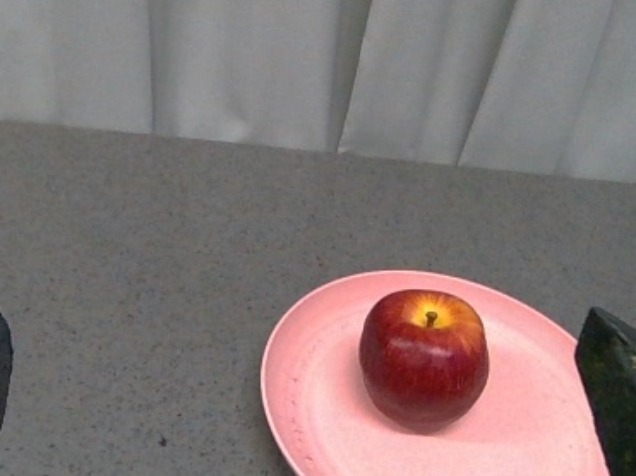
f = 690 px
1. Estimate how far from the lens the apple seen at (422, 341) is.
39.3 cm.
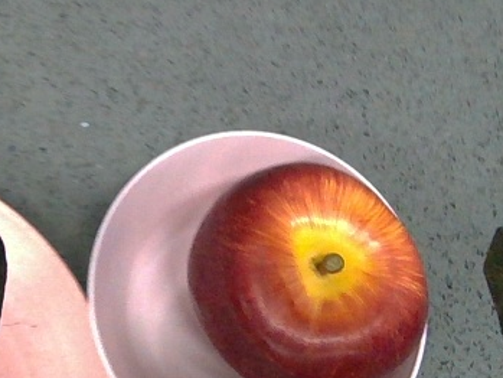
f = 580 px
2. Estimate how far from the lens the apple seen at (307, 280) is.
17.9 cm.
